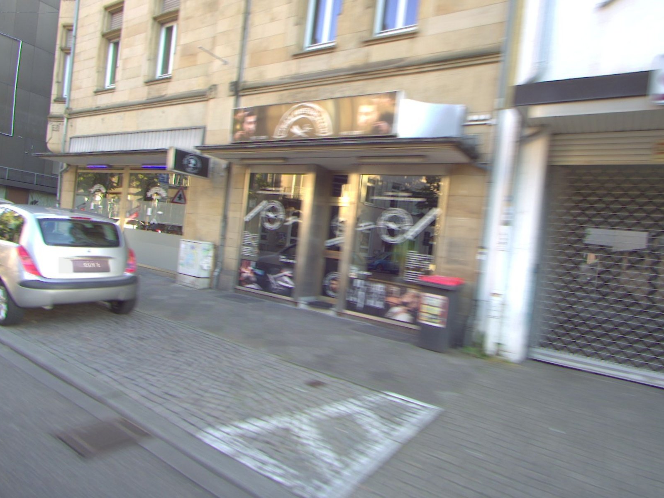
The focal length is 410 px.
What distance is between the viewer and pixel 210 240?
9875 millimetres

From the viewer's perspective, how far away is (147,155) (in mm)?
10019

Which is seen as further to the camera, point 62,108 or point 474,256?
point 62,108

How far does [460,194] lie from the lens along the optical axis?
654cm

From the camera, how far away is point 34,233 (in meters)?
5.54

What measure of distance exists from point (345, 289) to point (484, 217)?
2.82m

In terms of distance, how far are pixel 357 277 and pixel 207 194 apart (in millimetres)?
4456

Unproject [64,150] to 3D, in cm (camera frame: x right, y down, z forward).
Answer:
(-916, -326, 1477)

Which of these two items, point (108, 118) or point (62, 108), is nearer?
point (108, 118)

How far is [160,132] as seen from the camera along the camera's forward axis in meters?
11.3

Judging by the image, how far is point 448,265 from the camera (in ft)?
21.5

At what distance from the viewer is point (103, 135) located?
1314 cm

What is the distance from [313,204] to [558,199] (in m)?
4.72

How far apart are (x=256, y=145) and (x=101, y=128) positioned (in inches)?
318

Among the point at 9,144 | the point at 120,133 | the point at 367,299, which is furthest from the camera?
the point at 9,144

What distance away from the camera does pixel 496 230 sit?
20.3 feet

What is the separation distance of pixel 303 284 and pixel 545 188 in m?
4.72

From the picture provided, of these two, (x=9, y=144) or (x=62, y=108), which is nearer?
(x=62, y=108)

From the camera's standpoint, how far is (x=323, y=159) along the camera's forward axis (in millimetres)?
7684

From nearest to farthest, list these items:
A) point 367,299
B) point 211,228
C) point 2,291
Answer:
point 2,291 → point 367,299 → point 211,228

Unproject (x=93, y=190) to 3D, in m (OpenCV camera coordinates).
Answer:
(-7.46, -1.75, 13.41)

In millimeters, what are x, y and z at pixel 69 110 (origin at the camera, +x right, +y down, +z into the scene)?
(-8800, -4489, 14487)

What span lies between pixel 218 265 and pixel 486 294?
20.0 feet
